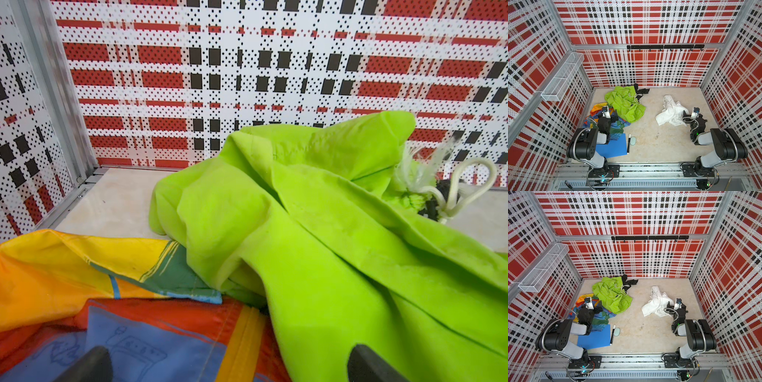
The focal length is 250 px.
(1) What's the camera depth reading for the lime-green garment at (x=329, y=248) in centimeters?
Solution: About 15.5cm
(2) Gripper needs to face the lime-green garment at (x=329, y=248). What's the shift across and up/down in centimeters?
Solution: Right by 6.5cm and up by 0.3cm
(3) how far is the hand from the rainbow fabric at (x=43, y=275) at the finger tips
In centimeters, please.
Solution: About 13.4cm
